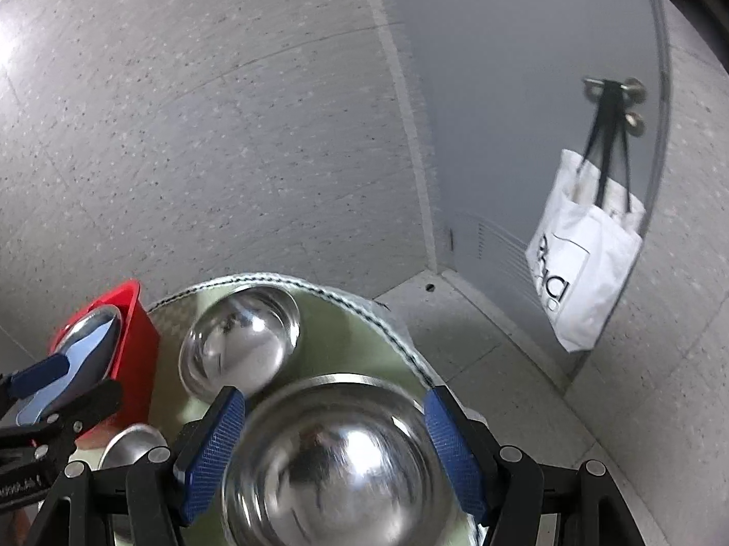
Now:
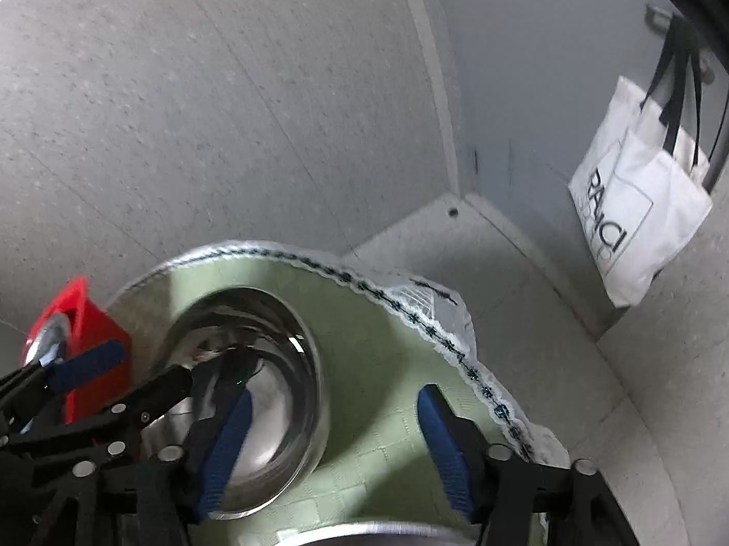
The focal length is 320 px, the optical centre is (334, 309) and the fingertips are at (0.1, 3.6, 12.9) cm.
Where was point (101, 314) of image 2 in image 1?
[144, 312]
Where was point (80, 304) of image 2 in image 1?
[132, 301]
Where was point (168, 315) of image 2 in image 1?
[193, 320]
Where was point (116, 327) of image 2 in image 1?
[151, 326]
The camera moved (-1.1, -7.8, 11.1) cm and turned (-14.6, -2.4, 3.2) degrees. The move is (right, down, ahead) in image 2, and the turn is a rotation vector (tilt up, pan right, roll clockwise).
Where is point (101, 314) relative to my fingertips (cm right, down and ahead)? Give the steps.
In image 1: (144, 312)
Lens distortion: large, but it has little effect on this depth
Without the rotation = (144, 312) rotated by (14.6, 2.4, -3.2) degrees = (155, 240)
Disparity in y = 240 − 314 = -74 px
Pixels from centre = 240 − 309 = -69 px
Depth = (focal length × move down − pixels from centre × move ahead) / disparity = (320 × (-7.8) − (-69) × 11.1) / (-74) = (-2496 − (-765.9)) / (-74) = -1730.1 / (-74) = 23.4 cm
Right of the camera ≈ -21.1 cm
Down from the camera ≈ 0.4 cm
From the fingertips = (right, down, depth) − fingertips = (-21.1, 0.4, 23.4) − (0.1, 3.6, 12.9) = (-21.2, -3.2, 10.5) cm
Would closing now pinch that exact spot? no
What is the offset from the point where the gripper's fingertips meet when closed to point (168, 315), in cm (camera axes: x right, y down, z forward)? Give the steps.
In image 1: (193, 320)
Lens distortion: large, but it has little effect on this depth
Without the rotation = (193, 320) rotated by (14.6, 2.4, -3.2) degrees = (205, 245)
Disparity in y = 245 − 315 = -70 px
Pixels from centre = 245 − 309 = -64 px
Depth = (focal length × move down − pixels from centre × move ahead) / disparity = (320 × (-7.8) − (-64) × 11.1) / (-70) = (-2496 − (-710.4)) / (-70) = -1785.6 / (-70) = 25.5 cm
Right of the camera ≈ -14.6 cm
Down from the camera ≈ 0.5 cm
From the fingertips = (right, down, depth) − fingertips = (-14.6, 0.5, 25.5) − (0.1, 3.6, 12.9) = (-14.7, -3.1, 12.6) cm
Would closing now pinch that exact spot? no
